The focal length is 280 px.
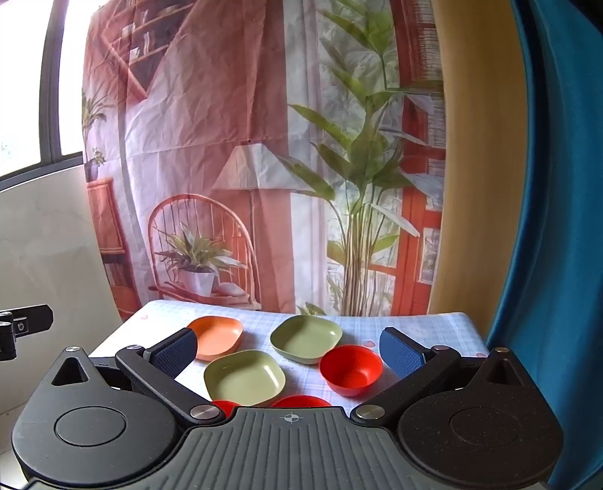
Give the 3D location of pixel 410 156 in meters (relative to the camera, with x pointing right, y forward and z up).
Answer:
(0.296, 0.603, 0.256)

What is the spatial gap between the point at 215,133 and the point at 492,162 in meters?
0.763

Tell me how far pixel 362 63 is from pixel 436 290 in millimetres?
627

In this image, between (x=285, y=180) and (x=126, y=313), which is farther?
(x=126, y=313)

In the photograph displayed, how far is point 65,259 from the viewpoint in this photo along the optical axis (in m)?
1.011

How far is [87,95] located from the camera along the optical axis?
2.489ft

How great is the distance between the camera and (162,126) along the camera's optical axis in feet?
2.428

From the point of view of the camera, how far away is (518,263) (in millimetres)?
592

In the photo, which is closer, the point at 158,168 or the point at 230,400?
the point at 230,400

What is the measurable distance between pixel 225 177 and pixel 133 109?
440 millimetres

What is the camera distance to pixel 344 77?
56.9 cm

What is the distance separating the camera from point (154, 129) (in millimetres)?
751

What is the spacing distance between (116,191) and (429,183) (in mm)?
1022

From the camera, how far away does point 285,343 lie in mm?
641

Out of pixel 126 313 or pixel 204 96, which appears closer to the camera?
pixel 204 96

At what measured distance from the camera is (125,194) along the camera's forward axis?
2.868ft

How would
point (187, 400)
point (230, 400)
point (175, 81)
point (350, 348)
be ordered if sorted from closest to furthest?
point (187, 400), point (230, 400), point (350, 348), point (175, 81)

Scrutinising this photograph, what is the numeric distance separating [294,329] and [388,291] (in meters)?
0.284

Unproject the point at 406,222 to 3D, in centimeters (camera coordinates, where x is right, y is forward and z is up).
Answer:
(30.1, 66.8, 10.3)

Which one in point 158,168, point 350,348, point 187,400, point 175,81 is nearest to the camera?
point 187,400

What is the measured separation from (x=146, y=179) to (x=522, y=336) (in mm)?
1126

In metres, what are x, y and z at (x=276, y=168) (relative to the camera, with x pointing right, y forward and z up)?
(-0.032, 0.707, 0.246)

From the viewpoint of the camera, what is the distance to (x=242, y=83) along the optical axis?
636 millimetres
